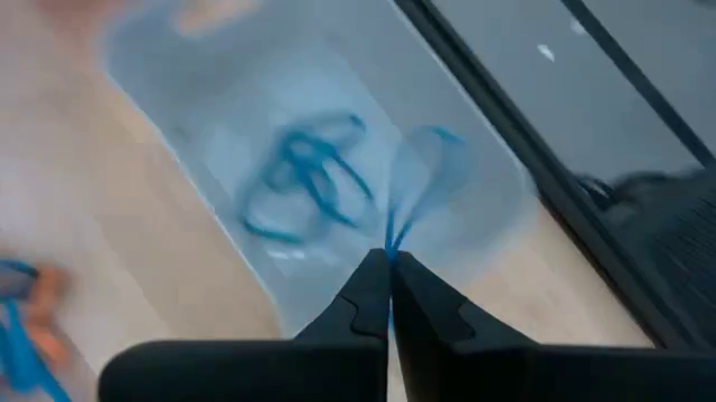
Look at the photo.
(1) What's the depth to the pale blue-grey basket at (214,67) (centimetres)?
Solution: about 25.6 cm
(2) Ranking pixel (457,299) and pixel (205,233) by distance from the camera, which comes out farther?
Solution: pixel (205,233)
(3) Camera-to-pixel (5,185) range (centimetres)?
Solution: about 22.7 cm
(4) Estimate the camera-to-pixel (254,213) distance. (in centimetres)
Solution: about 23.9 cm
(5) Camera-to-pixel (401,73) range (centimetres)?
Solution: about 22.1 cm
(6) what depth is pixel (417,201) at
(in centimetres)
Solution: about 25.2 cm
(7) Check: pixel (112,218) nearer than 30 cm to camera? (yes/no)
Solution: yes
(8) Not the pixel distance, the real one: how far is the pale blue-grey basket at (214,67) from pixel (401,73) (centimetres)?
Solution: about 13.4 cm
